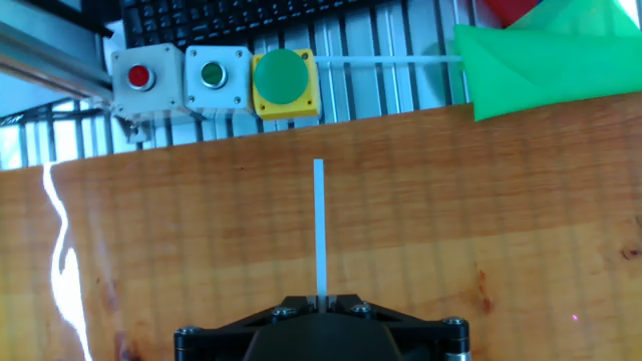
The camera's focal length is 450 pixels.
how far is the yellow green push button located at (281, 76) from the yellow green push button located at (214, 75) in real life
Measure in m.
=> approx. 0.077 m
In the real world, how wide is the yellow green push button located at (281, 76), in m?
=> approx. 0.060 m
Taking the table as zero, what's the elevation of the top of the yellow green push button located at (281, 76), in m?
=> approx. 0.085 m
